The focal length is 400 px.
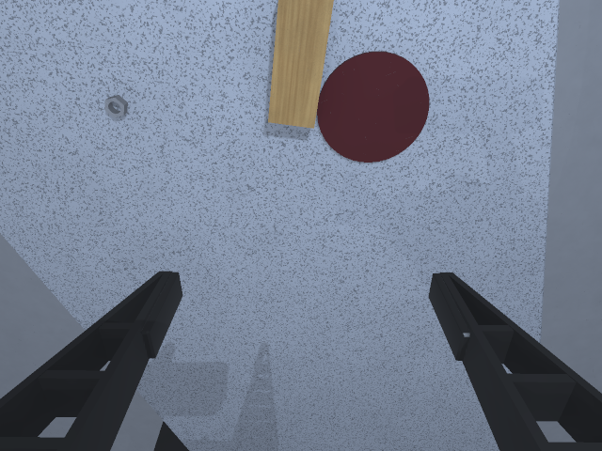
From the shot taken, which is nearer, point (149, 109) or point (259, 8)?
point (259, 8)

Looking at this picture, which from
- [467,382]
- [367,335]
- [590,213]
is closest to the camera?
[367,335]

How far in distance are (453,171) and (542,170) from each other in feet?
0.272

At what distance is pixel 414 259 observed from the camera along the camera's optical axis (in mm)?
440

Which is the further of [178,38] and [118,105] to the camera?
[118,105]

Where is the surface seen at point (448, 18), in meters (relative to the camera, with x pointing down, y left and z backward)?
(-0.160, -0.114, -0.307)

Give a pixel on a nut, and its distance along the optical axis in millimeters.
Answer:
(111, 108), 348 millimeters

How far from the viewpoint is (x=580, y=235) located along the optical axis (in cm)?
126.2

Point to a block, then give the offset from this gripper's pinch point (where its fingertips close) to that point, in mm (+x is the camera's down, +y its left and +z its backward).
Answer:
[298,60], offset (-140, 3, -205)

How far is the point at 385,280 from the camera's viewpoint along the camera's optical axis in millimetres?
457

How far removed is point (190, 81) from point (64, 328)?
1575 millimetres

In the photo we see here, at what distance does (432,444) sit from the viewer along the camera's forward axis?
0.655 meters

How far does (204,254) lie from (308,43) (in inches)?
9.82

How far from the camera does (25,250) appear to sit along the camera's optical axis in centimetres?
44.5

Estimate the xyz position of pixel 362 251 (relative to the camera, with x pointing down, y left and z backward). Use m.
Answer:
(0.028, -0.067, -0.435)

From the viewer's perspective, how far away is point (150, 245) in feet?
1.434

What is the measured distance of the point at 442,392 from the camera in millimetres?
574

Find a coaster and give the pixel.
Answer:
(372, 106)

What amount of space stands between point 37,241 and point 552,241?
1.383 meters

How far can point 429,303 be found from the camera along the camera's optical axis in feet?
1.564
